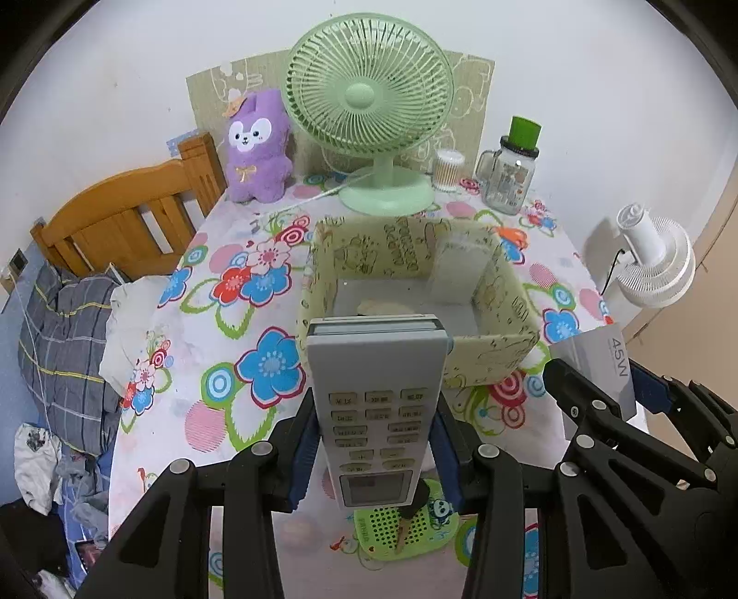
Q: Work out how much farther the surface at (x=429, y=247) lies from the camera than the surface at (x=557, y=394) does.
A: 19.4 cm
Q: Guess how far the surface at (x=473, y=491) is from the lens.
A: 6.3 cm
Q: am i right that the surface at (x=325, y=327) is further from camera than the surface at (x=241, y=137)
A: Nope
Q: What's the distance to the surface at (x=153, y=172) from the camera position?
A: 43.7 cm
